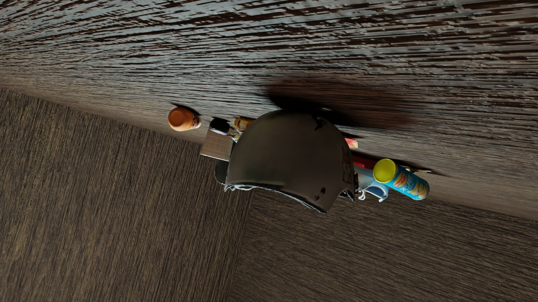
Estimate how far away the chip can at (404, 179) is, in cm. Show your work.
Edge pixels: (374, 165), (428, 192)
Real size parallel to the image plane: about 17.8 cm
Size in the image = sqrt((428 - 374)^2 + (192 - 165)^2) = 60 px
Focal length: about 390 px
Distance = focal length * real size / size in the image = 390 * 17.8 / 60 = 115.7 cm
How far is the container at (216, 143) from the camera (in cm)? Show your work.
Edge pixels: (204, 140), (231, 150)
Real size parallel to the image plane: about 9.9 cm
Size in the image = sqrt((231 - 204)^2 + (150 - 140)^2) = 29 px
Distance = focal length * real size / size in the image = 390 * 9.9 / 29 = 133.1 cm
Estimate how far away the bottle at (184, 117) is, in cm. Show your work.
Edge pixels: (167, 119), (201, 119)
Real size parallel to the image plane: about 9.5 cm
Size in the image = 201 - 167 = 34 px
Distance = focal length * real size / size in the image = 390 * 9.5 / 34 = 109.0 cm
